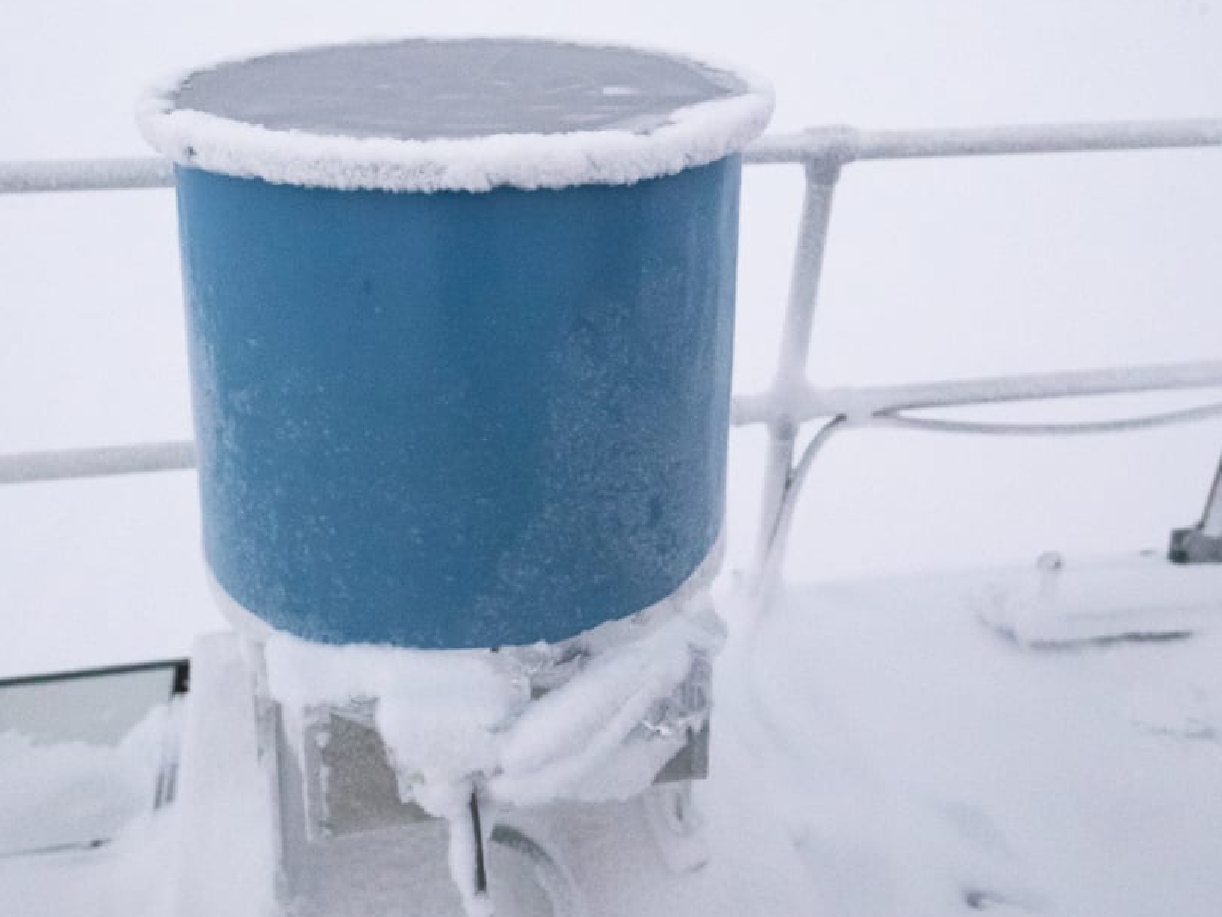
Question: Give me the depth of point (419, 348).
Answer: Roughly 1.38 m.

Question: Which is more close to camera, point (1036, 685) or the metal lid on telescope seen at (454, 114)?
Answer: The metal lid on telescope seen at (454, 114).

Question: What's the distance to the blue cylindrical telescope housing seen at (457, 331) from the camera position?
Answer: 1.37 m, roughly.

